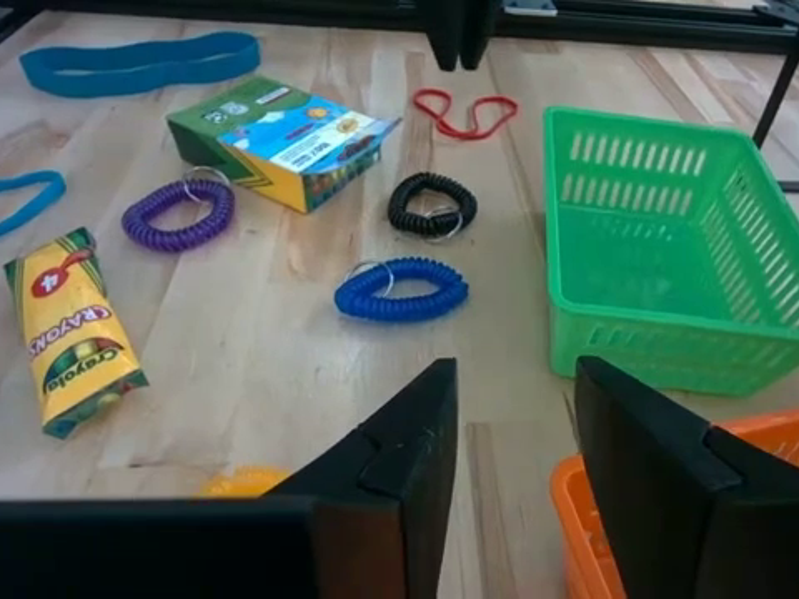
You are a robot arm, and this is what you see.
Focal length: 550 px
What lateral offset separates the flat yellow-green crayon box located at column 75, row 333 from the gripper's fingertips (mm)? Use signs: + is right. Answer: -160
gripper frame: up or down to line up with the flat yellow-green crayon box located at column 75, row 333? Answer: down
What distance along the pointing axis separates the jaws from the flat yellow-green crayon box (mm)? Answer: 86
